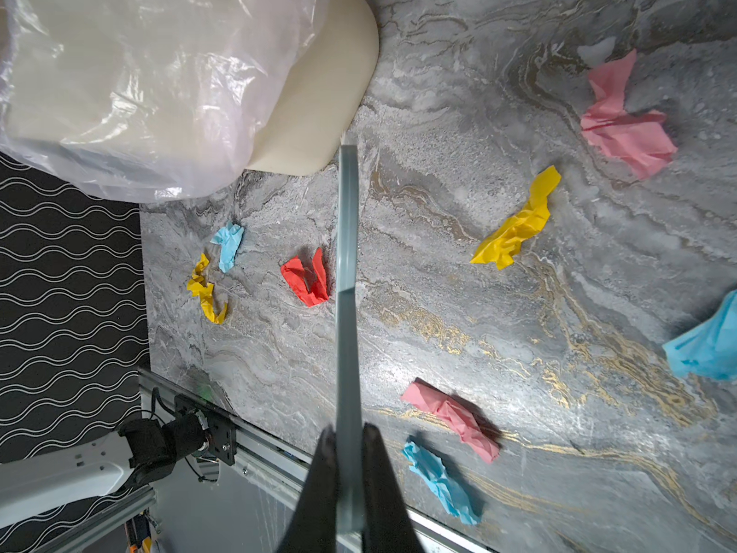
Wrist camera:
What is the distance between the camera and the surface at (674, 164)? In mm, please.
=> Approximately 217 mm.
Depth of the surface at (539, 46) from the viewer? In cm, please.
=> The surface at (539, 46) sits about 24.9 cm away.
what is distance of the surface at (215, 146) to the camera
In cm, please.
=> It's roughly 20.7 cm from the lens.
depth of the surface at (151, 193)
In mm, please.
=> Maybe 230 mm.
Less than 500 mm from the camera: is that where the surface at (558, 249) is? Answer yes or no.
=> yes
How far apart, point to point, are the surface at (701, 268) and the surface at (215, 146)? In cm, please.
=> The distance is about 33.1 cm.
